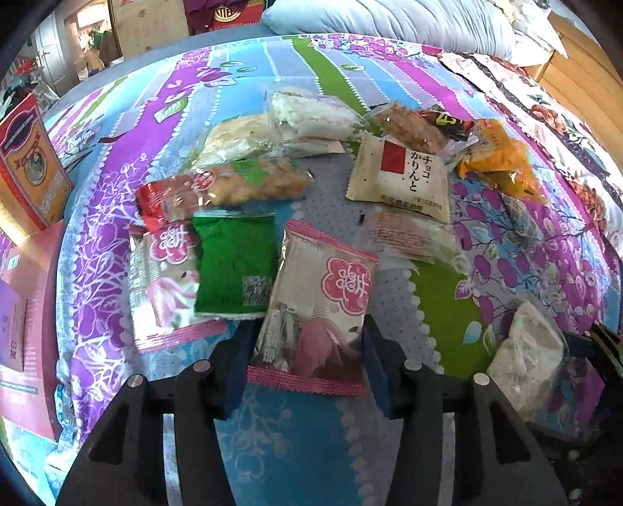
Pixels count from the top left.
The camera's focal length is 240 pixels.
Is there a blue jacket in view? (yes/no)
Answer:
No
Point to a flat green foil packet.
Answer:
[234, 265]
